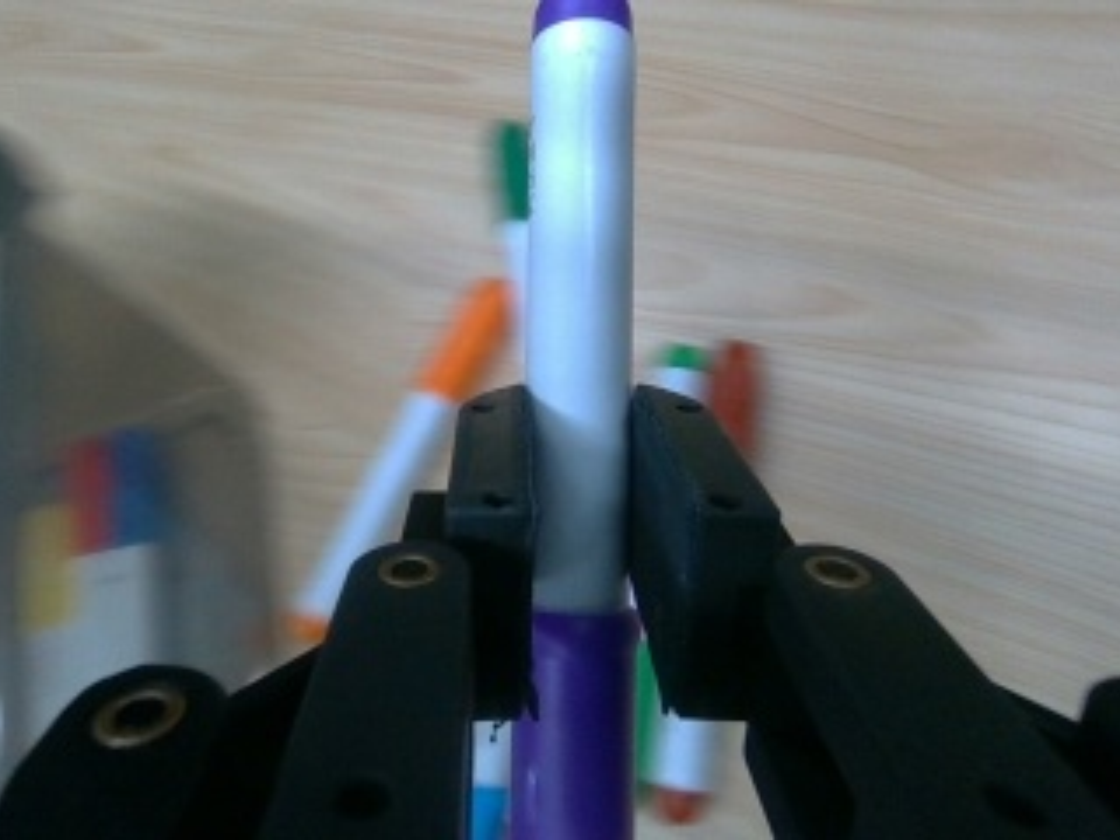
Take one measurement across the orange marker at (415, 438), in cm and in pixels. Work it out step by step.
True size ≈ 13.4 cm
Endpoints: (304, 637), (504, 280)
Size in the image = √((504 − 304)² + (637 − 280)²) = 409 px
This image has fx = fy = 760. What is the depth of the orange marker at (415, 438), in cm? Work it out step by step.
Distance = focal length × true size ÷ size in the image = 760 × 13.4 ÷ 409 = 24.9 cm
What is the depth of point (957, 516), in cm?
20.9
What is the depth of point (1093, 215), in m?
0.222
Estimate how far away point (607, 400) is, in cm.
9.8
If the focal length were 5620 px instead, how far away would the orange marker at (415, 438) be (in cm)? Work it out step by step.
Distance = focal length × true size ÷ size in the image = 5620 × 13.4 ÷ 409 = 184.1 cm
